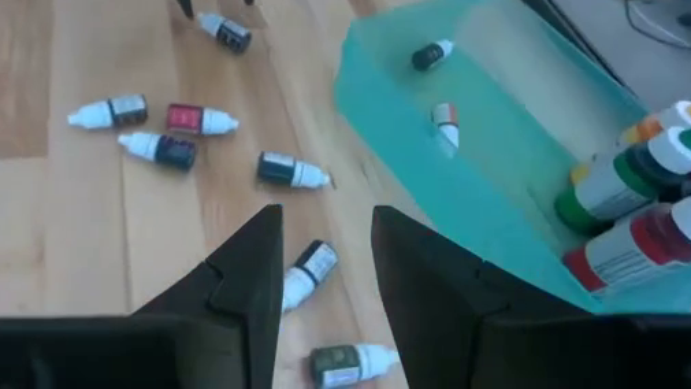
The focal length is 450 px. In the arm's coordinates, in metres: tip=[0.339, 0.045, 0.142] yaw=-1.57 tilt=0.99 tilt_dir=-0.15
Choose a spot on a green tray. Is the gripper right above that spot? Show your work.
Green tray: pixel (545, 107)
Spot straight below the gripper: (236, 347)
Offset right in the picture: about 0.268 m
Offset up in the picture: about 0.214 m
Picture right, in the arm's axes = (cos(yaw), sin(yaw)) = (cos(-1.57), sin(-1.57)) = (0.001, -1.000)
Picture up, in the arm's axes = (-sin(yaw), cos(yaw)) = (1.000, 0.001)
Move = offset right * picture right + offset up * picture up = 0.268 * (0.001, -1.000) + 0.214 * (1.000, 0.001) = (0.214, -0.268) m
Target = tip + move = (0.339, 0.045) + (0.214, -0.268) = (0.553, -0.223) m
Distance to move = sqrt(0.214^2 + (-0.268)^2) = 0.343 m
Lined up (within 0.02 m)? 0.343 >= 0.02, so no
